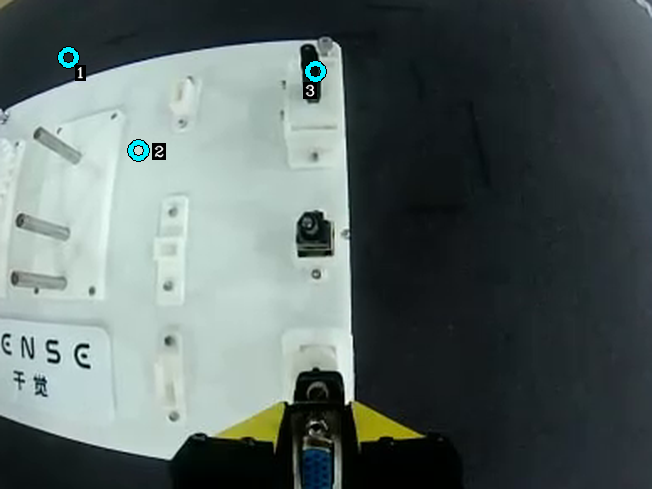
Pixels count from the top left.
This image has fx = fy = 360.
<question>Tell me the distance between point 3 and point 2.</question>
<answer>4.6 in</answer>
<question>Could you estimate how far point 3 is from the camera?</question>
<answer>5.9 in</answer>
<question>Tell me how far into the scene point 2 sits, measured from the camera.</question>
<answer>7.5 in</answer>
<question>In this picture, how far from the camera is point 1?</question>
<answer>8.6 in</answer>
